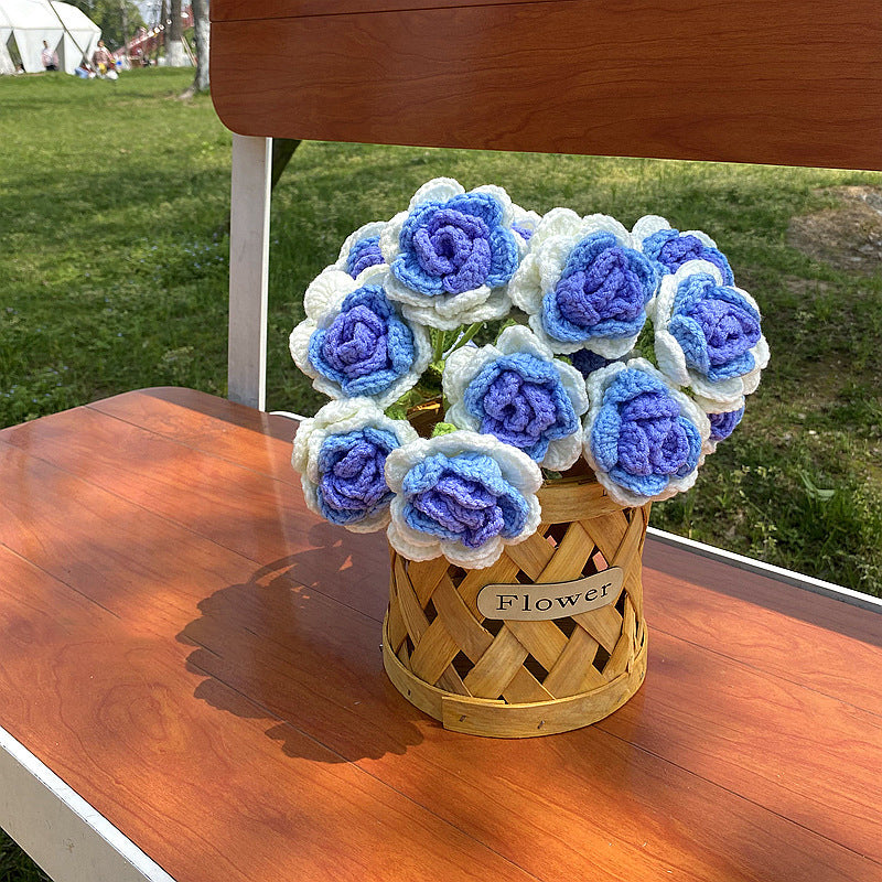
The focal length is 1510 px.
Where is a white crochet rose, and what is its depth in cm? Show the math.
Pixel: (461, 498)
Endpoints: (391, 502), (535, 495)
Size in pixels = sqrt((535 - 391)^2 + (502 - 495)^2) = 144 px
Real size: about 6.5 cm
Distance = focal length * real size / size in pixels = 1510 * 6.5 / 144 = 68.2 cm
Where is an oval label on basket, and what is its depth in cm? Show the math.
Pixel: (550, 598)
Endpoints: (477, 608), (621, 588)
Size in pixels = sqrt((621 - 477)^2 + (608 - 588)^2) = 145 px
Real size: about 7.2 cm
Distance = focal length * real size / size in pixels = 1510 * 7.2 / 145 = 75.0 cm
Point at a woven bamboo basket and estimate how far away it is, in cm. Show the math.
Pixel: (517, 649)
Endpoints: (405, 696), (641, 555)
Size in pixels = sqrt((641 - 405)^2 + (696 - 555)^2) = 275 px
Real size: about 14.1 cm
Distance = focal length * real size / size in pixels = 1510 * 14.1 / 275 = 77.4 cm
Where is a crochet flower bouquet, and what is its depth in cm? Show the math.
Pixel: (518, 393)
Endpoints: (300, 426), (756, 316)
Size in pixels = sqrt((756 - 300)^2 + (426 - 316)^2) = 469 px
Real size: about 22.1 cm
Distance = focal length * real size / size in pixels = 1510 * 22.1 / 469 = 71.2 cm
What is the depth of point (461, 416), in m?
0.707
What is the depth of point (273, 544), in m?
1.020
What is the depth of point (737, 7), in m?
0.934
